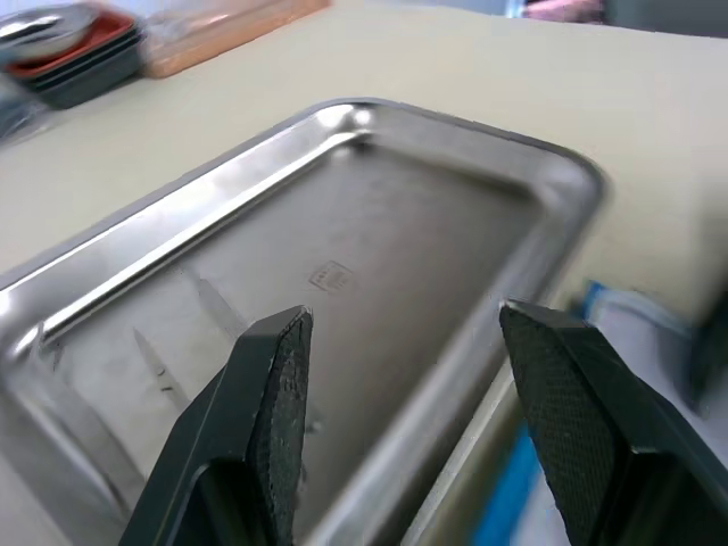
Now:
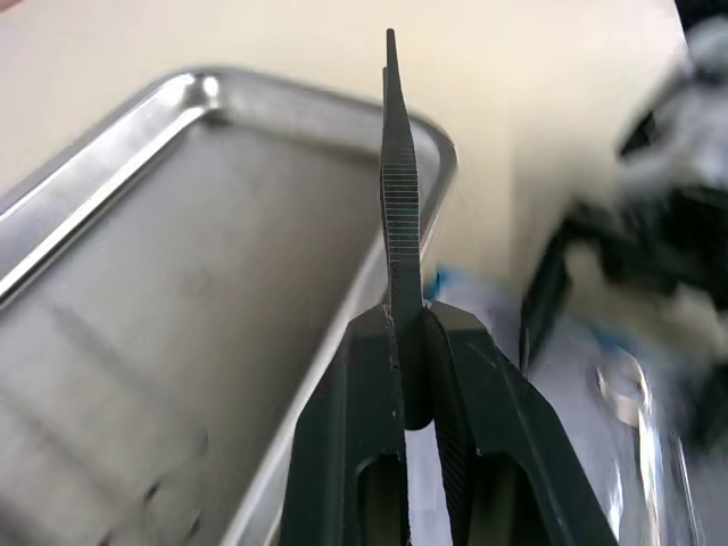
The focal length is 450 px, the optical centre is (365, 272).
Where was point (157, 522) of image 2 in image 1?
hidden
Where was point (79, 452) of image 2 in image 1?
hidden
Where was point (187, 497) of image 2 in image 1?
hidden
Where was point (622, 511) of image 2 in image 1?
out of view
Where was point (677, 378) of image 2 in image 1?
out of view
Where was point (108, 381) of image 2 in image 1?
hidden
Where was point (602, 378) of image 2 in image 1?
out of view
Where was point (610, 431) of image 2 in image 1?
out of view
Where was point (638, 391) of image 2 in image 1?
out of view
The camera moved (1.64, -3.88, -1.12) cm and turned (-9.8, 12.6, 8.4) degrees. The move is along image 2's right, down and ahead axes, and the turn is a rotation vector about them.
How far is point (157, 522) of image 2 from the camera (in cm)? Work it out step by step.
In image 1: hidden, so can't triangulate
Estimated depth ~ 17.7 cm
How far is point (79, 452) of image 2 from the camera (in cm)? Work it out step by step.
In image 1: hidden, so can't triangulate
Estimated depth ~ 19.5 cm
